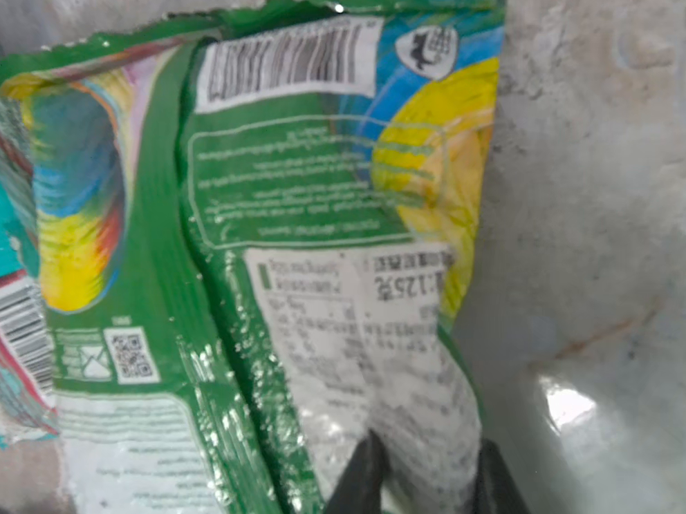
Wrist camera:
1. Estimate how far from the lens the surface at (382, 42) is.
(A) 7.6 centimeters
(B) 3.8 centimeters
A
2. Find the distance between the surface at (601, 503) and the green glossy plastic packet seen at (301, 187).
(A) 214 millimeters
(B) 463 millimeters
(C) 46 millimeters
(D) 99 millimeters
D
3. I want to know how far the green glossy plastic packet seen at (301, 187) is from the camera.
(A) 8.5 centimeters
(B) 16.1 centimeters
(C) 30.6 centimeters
A
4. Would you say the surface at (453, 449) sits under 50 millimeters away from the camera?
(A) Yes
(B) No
B
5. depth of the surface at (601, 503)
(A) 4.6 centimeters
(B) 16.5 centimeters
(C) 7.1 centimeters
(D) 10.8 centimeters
D
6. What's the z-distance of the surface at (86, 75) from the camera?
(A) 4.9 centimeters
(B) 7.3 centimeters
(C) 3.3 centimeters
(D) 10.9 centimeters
D
